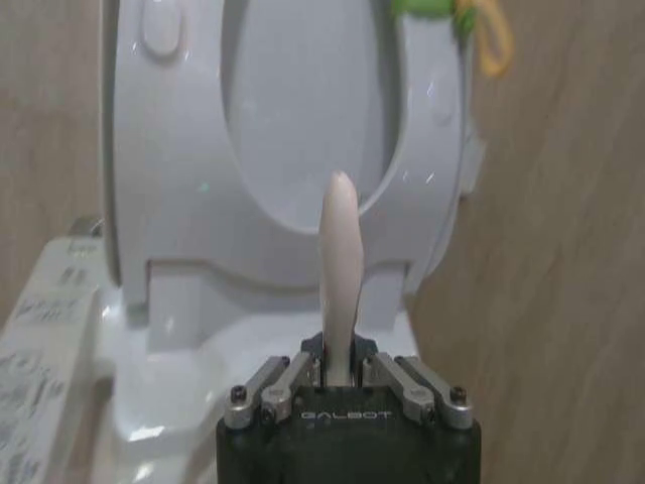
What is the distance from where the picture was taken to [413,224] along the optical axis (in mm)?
400

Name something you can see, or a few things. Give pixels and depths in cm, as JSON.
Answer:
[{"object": "pale brush handle", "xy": [340, 253], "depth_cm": 15.6}, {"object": "lid", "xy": [302, 101], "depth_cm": 36.7}]

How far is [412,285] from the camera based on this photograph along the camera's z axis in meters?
0.459

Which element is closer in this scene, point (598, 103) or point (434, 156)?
point (434, 156)

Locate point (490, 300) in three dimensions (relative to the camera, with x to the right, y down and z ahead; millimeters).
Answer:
(352, 90, 702)

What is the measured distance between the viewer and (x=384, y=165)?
15.86 inches

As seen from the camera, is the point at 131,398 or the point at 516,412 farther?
the point at 516,412

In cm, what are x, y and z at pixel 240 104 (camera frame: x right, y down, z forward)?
(-9.0, -11.0, 33.8)

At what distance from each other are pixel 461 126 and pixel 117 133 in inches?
14.14

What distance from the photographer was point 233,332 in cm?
39.5

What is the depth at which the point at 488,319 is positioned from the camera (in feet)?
2.314

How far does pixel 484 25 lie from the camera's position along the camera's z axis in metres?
0.376

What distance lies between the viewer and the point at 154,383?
347mm

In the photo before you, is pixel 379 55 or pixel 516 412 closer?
pixel 379 55

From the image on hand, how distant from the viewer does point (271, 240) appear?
35.1cm

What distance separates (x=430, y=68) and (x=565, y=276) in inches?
16.24

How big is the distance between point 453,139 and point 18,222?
65.1 centimetres

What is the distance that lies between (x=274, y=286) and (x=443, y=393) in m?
0.300
